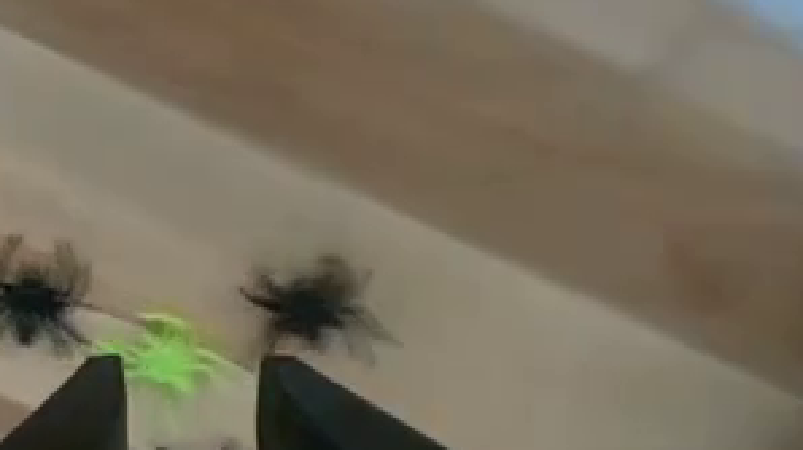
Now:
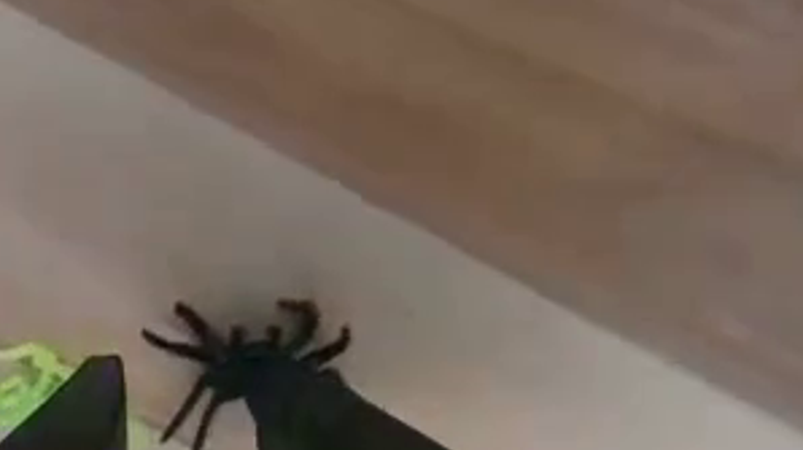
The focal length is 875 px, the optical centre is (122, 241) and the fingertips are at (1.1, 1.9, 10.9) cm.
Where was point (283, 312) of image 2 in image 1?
[323, 266]
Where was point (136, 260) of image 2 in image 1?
[228, 242]
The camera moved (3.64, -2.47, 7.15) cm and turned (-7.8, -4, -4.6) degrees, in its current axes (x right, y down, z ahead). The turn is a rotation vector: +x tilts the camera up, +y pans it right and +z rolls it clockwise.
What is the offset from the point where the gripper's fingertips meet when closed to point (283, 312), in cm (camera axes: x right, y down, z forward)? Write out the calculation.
In image 1: (323, 266)
Lens distortion: small
Without the rotation = (323, 266) rotated by (7.8, 4, 4.6) degrees = (392, 165)
Parallax in y = 165 - 312 = -147 px
Pixels from centre = 165 - 241 = -76 px
Depth = (focal length * move down - pixels from centre * move ahead) / parallax = (875 * (-2.47) - (-76) * 7.15) / (-147) = (-2161.25 - (-543.4)) / (-147) = -1617.85 / (-147) = 11.0 cm
Right of the camera = (x - centre x) * depth / focal length = (283 - 122) * 11.0 / 875 = 2.0 cm
Down from the camera = (y - centre y) * depth / focal length = (312 - 241) * 11.0 / 875 = 0.9 cm
Offset = (right, down, depth) - fingertips = (2.0, 0.9, 11.0) - (1.1, 1.9, 10.9) = (0.9, -1.0, 0.1) cm
Between the fingers? yes
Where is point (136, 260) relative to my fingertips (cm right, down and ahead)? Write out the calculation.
In image 1: (228, 242)
Lens distortion: small
Without the rotation = (228, 242) rotated by (7.8, 4, 4.6) degrees = (296, 133)
Parallax in x = 296 - 136 = 160 px
Pixels from centre = 296 - 122 = 174 px
Depth = (focal length * move right - pixels from centre * move ahead) / parallax = (875 * 3.64 - 174 * 7.15) / 160 = (3185 - 1244.1) / 160 = 1940.9 / 160 = 12.1 cm
Right of the camera = (x - centre x) * depth / focal length = (136 - 122) * 12.1 / 875 = 0.2 cm
Down from the camera = (y - centre y) * depth / focal length = (260 - 241) * 12.1 / 875 = 0.3 cm
Offset = (right, down, depth) - fingertips = (0.2, 0.3, 12.1) - (1.1, 1.9, 10.9) = (-0.9, -1.6, 1.2) cm
Between the fingers? no
